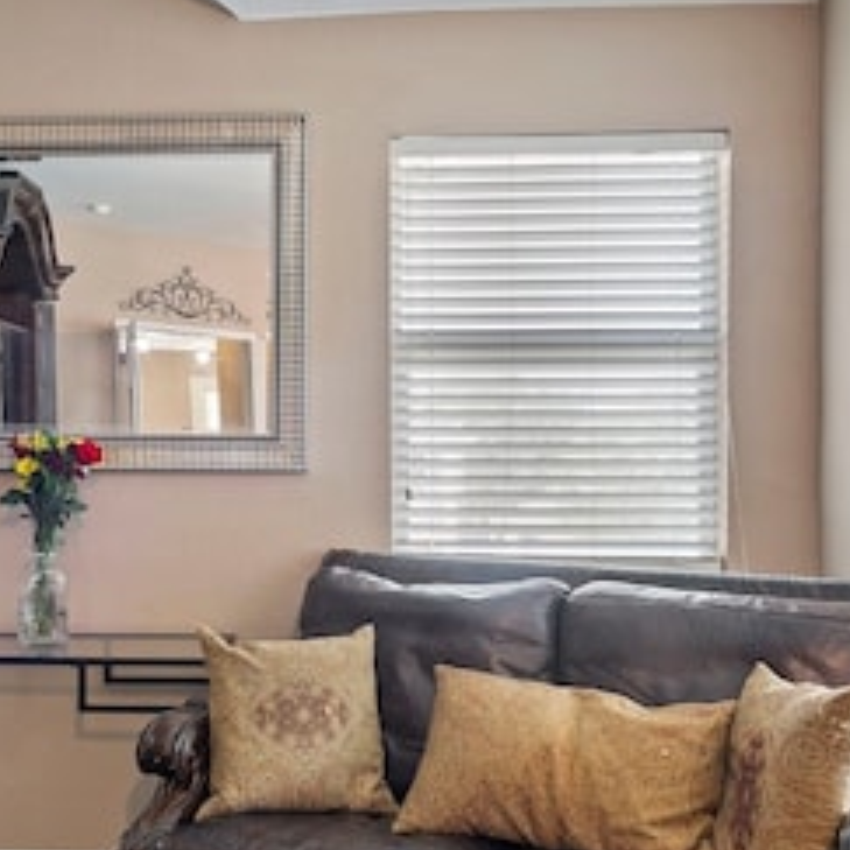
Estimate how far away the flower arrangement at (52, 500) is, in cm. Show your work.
Endpoints: (51, 430), (51, 555)
True size: about 33.1 cm
Apparent size = 555 - 430 = 125 px
Focal length: about 1240 px
Depth = focal length * true size / apparent size = 1240 * 33.1 / 125 = 328.4 cm
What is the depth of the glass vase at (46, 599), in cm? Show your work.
Endpoints: (43, 551), (43, 648)
True size: about 26.1 cm
Apparent size = 648 - 551 = 97 px
Depth = focal length * true size / apparent size = 1240 * 26.1 / 97 = 333.6 cm
